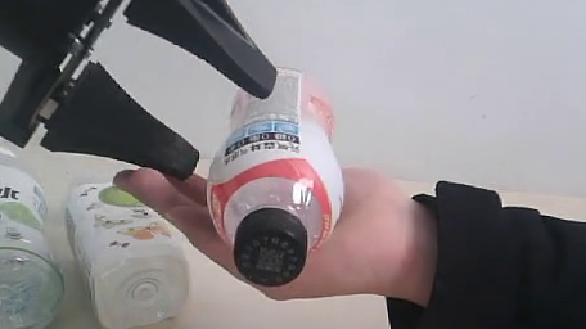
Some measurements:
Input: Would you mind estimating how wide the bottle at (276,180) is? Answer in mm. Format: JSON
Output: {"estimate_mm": 53}
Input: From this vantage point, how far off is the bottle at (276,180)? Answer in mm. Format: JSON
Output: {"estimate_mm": 231}
